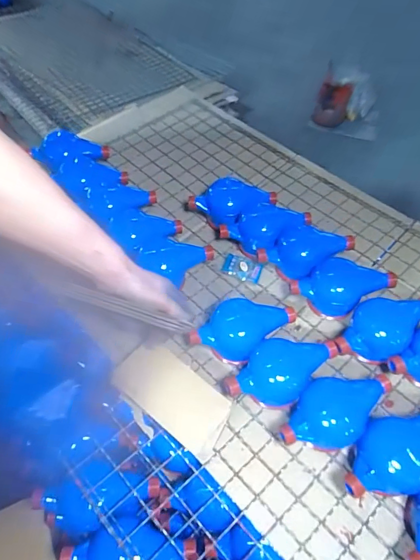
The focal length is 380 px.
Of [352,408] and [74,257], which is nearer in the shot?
[74,257]

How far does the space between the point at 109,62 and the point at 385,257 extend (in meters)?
1.65

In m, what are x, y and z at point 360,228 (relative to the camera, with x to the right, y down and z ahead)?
(0.282, -0.096, 0.715)

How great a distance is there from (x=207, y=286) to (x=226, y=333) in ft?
0.48

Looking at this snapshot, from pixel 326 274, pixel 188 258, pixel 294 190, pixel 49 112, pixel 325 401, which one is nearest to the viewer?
pixel 325 401

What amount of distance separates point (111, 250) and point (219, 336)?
0.672 feet

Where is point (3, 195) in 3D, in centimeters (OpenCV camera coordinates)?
(-18.7, -7.7, 34.6)

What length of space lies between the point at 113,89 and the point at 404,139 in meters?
1.24

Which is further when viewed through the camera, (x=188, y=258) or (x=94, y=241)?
(x=188, y=258)

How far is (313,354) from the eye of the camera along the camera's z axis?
1.706 ft

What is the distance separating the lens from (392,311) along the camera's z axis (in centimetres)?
53.9

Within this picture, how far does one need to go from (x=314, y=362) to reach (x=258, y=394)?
0.09 m

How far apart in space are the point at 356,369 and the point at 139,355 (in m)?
0.32

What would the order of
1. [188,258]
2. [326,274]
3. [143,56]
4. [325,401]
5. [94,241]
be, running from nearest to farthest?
[94,241]
[325,401]
[326,274]
[188,258]
[143,56]

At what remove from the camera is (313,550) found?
1.454ft

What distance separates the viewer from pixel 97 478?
1.603 feet

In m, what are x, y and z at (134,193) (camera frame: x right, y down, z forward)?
(-0.134, -0.154, 0.682)

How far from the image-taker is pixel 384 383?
50.5 centimetres

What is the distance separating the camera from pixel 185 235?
733mm

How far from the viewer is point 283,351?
0.52 meters

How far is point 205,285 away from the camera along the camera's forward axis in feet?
2.19

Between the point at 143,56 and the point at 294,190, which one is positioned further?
the point at 143,56

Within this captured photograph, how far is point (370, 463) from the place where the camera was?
440 mm
